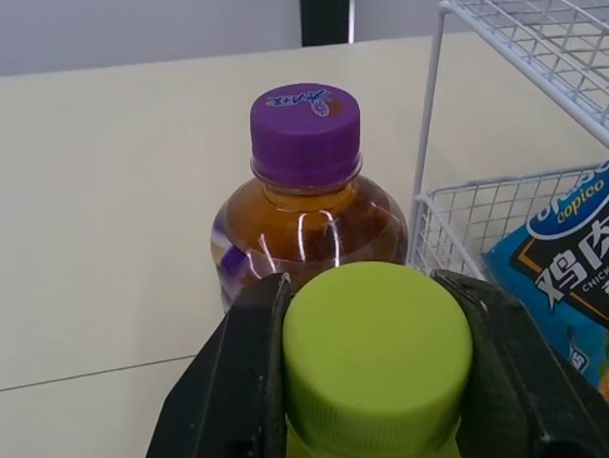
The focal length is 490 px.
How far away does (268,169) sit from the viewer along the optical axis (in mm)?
130

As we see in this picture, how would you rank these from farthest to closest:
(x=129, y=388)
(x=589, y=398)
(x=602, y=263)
(x=129, y=388) > (x=602, y=263) > (x=589, y=398)

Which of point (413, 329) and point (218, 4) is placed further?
point (218, 4)

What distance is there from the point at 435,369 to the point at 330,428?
0.018 m

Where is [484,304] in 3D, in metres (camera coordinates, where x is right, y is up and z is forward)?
(0.029, -0.012, 0.078)

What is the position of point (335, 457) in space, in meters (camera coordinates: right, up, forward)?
(0.005, -0.035, 0.073)

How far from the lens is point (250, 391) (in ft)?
0.207

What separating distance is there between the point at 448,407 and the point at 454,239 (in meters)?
0.173

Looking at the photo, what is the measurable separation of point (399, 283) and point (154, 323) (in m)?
0.217

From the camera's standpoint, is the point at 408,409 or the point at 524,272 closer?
the point at 408,409

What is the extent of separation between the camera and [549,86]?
0.472 ft

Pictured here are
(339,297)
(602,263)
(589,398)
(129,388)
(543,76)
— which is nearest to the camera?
(589,398)

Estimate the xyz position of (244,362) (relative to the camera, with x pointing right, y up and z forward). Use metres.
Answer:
(-0.008, -0.019, 0.068)

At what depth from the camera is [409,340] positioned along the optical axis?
7.5cm

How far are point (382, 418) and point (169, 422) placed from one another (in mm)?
28

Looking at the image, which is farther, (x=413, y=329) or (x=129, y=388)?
(x=129, y=388)

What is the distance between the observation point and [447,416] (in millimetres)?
71

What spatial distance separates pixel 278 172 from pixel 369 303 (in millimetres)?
57

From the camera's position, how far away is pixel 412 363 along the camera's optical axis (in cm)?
7.2

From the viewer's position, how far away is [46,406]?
23.7cm

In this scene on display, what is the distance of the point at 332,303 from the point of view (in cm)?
8.2

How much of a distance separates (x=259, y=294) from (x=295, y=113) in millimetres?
60

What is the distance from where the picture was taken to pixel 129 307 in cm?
28.2
